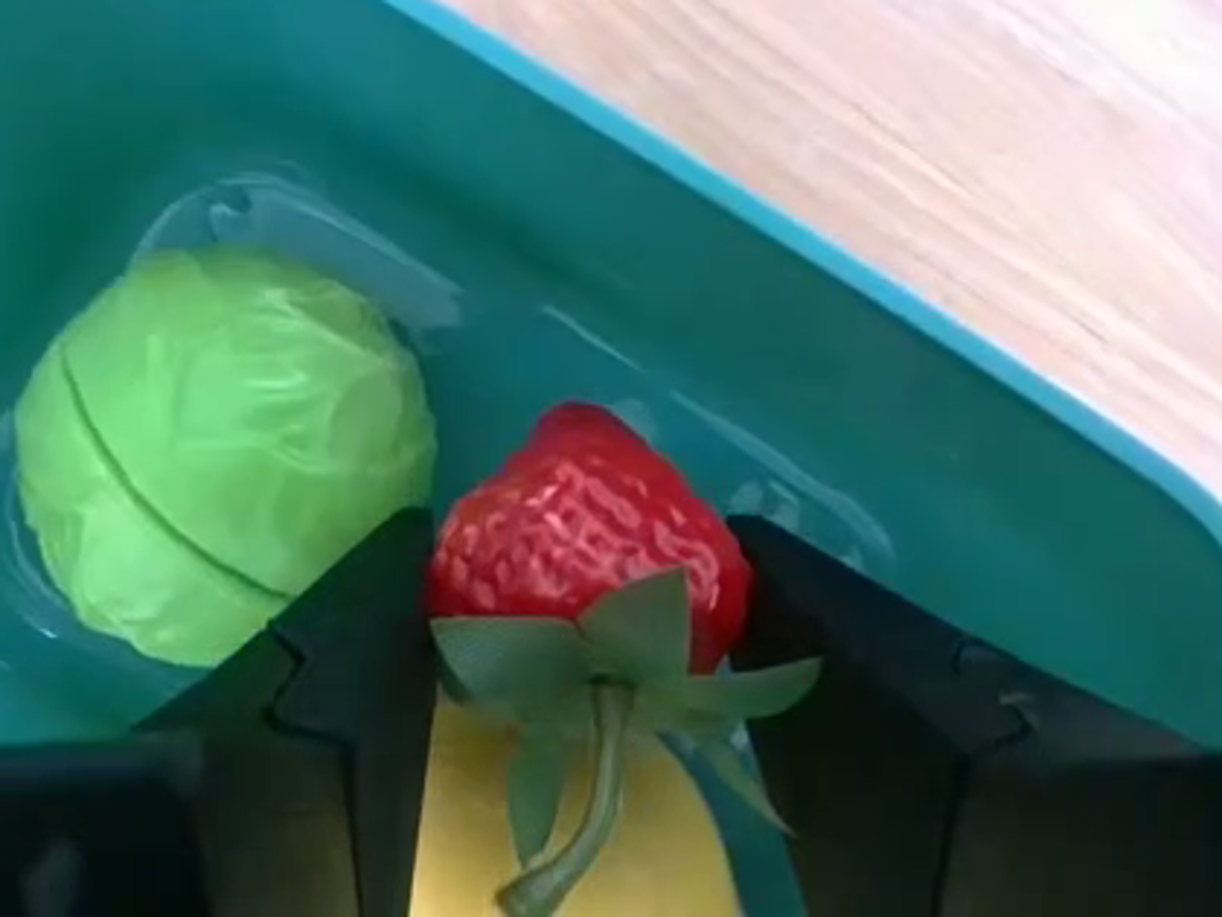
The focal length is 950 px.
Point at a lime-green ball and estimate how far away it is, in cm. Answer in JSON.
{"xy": [222, 493], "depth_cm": 10.2}
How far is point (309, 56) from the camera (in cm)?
10.2
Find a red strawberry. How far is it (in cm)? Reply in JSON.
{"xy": [580, 540], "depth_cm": 8.5}
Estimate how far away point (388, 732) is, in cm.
6.8
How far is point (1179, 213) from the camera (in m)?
0.141
